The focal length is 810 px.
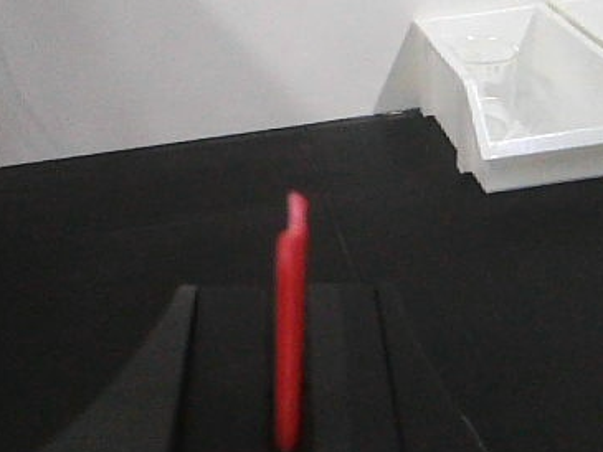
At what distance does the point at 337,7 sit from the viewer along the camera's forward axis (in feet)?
2.952

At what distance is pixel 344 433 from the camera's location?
8.5 cm

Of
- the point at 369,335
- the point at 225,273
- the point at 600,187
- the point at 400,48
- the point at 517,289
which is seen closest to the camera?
the point at 369,335

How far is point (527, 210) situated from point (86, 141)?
497 millimetres

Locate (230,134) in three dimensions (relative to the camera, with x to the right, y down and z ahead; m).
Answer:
(-0.085, -0.109, 0.963)

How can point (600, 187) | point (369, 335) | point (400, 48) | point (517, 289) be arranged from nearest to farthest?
point (369, 335)
point (517, 289)
point (600, 187)
point (400, 48)

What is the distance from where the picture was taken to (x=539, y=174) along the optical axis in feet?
2.631

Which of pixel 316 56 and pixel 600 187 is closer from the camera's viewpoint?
pixel 600 187

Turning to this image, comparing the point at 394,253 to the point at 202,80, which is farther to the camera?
the point at 202,80

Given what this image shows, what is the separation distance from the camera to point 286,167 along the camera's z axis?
889 millimetres

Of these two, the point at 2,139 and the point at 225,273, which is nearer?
the point at 225,273

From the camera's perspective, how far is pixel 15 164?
3.089 feet

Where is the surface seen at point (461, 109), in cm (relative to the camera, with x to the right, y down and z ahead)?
(15.9, -11.6, 80.5)

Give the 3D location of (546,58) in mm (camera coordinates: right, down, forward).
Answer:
(272, -187, 899)

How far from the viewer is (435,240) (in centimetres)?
75.4

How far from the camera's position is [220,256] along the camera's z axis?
760mm

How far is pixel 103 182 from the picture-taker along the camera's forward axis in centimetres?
89.4

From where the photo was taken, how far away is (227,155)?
0.922 meters

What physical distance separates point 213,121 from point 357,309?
865 millimetres

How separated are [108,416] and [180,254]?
68.7 centimetres

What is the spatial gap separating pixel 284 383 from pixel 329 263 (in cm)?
64.8

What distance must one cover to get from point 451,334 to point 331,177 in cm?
26.3

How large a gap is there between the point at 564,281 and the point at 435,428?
640mm
